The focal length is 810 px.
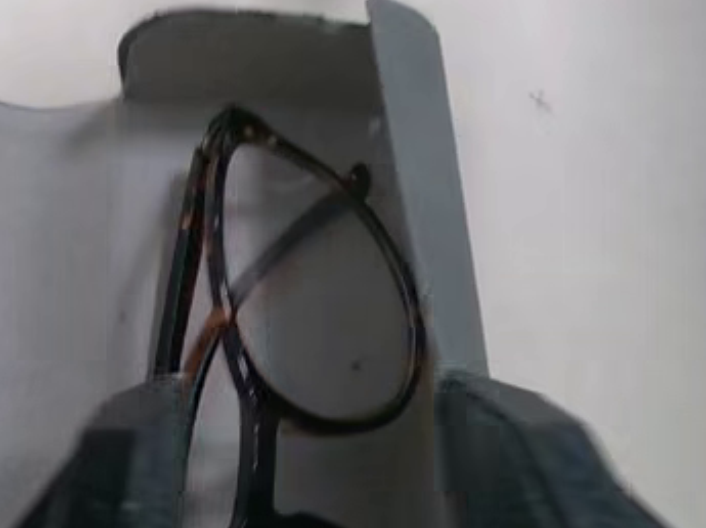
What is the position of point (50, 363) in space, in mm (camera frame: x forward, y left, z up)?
(143, 56, -18)

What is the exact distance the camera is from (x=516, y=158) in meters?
0.169

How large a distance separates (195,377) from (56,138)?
0.054m

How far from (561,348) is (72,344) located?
0.089 metres

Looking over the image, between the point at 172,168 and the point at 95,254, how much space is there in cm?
2.2

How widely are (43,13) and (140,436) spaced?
11.8cm

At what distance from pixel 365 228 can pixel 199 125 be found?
0.122ft

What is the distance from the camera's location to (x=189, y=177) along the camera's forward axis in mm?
148

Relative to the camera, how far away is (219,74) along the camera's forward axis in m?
0.155

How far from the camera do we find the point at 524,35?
0.184 metres

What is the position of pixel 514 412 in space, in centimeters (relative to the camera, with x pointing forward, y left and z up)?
(9.0, -1.7, -1.6)

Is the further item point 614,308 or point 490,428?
point 614,308

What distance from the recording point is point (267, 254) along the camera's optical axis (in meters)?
0.145

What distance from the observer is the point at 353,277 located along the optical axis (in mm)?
147

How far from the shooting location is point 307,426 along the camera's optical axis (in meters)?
0.131

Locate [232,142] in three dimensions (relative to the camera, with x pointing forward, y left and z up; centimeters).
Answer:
(16.9, 2.5, 2.5)

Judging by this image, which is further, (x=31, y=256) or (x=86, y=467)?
(x=31, y=256)

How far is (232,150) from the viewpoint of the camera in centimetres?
16.8

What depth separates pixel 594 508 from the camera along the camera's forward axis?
2.89 inches

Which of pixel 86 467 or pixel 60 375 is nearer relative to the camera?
pixel 86 467
